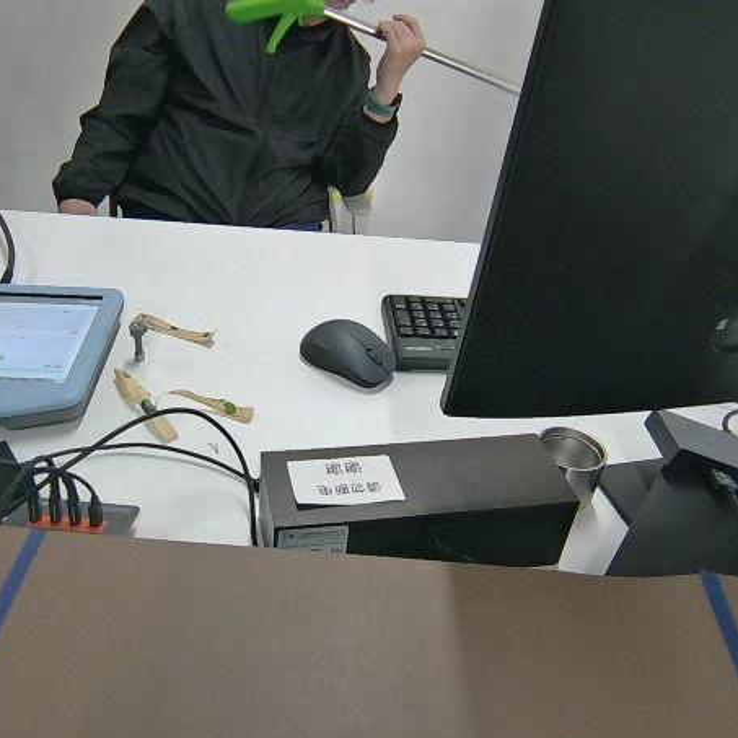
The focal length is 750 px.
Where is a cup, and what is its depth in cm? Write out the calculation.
Location: (579, 455)
Edges: (562, 427), (597, 484)
Apparent span = sqrt((597 - 562)^2 + (484 - 427)^2) = 67 px
Real span ≈ 5.6 cm
Depth = focal length * real span / apparent span = 750 * 5.6 / 67 = 62.7 cm
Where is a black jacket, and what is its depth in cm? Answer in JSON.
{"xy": [209, 129], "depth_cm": 146.6}
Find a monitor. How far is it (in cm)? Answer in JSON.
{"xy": [654, 210], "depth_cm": 42.5}
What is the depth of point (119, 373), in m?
0.744
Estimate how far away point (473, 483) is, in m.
0.561
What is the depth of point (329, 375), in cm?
77.9
